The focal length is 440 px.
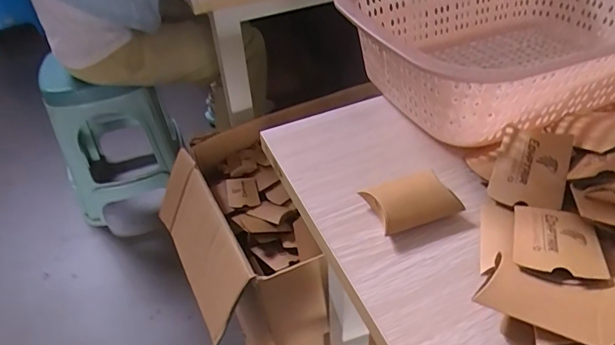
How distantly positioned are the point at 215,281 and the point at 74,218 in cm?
101.8

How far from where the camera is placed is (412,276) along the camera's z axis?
0.349 m

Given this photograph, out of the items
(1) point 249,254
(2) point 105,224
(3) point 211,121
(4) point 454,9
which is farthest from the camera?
(3) point 211,121

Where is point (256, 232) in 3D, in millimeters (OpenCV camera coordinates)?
(-92, 108, 804)

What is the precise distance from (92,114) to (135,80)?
246 mm

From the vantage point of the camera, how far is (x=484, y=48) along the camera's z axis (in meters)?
0.631

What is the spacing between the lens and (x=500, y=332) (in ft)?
1.010

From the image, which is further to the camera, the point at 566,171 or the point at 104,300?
the point at 104,300

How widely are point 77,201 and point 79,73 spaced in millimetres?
464

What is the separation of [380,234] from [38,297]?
1.419 meters

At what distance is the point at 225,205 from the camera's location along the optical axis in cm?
85.8

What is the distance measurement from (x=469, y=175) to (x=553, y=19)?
1.164ft

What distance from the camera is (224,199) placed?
2.850 ft

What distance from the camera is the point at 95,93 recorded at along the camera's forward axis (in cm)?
133.2

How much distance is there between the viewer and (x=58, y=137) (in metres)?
1.381

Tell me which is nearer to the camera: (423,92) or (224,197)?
(423,92)

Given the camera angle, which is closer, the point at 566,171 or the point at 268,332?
the point at 566,171

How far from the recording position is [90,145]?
1.821 m

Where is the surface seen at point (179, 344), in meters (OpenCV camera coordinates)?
(-0.341, 0.460, 1.186)

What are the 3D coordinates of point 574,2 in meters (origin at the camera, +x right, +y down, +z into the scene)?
(0.368, -0.234, 0.611)

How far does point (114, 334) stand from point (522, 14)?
1299 mm

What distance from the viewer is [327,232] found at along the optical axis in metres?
0.390

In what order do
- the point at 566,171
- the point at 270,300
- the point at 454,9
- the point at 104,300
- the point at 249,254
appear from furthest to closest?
the point at 104,300 > the point at 249,254 > the point at 270,300 > the point at 454,9 > the point at 566,171
